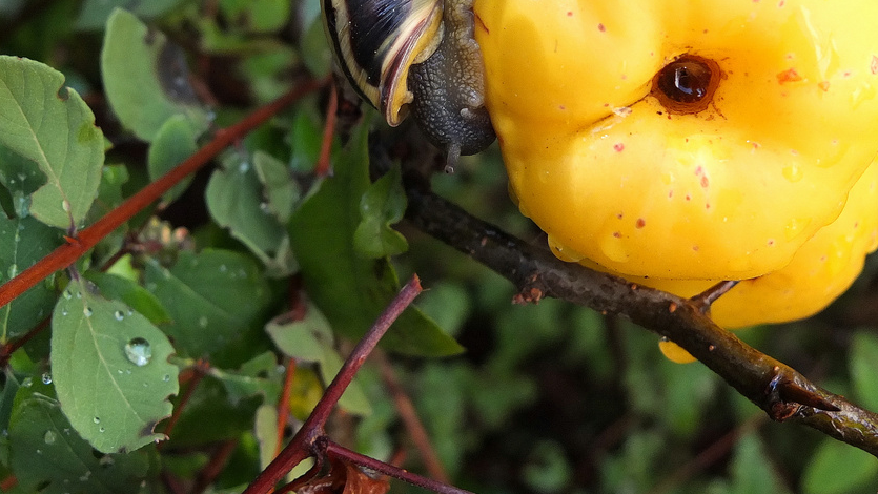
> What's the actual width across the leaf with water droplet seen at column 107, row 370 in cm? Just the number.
1.3
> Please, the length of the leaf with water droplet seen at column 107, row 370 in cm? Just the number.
1.9
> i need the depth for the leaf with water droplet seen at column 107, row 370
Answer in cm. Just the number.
14.3
